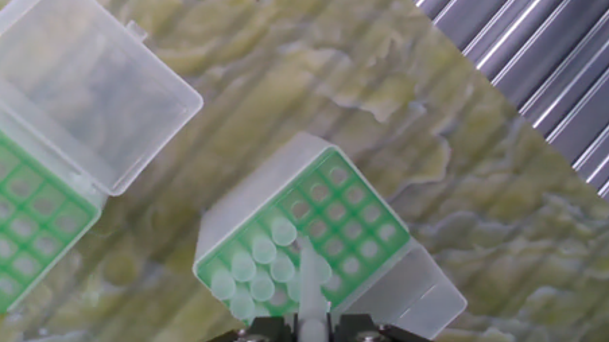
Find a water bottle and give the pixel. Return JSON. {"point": null}
